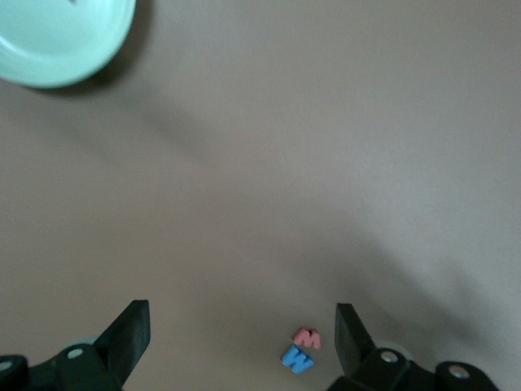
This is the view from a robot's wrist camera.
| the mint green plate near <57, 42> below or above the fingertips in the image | above |
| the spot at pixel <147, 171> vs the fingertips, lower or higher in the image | higher |
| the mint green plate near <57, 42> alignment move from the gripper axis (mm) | left by 195; up by 204 |
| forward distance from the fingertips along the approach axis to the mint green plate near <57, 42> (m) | 0.17 |
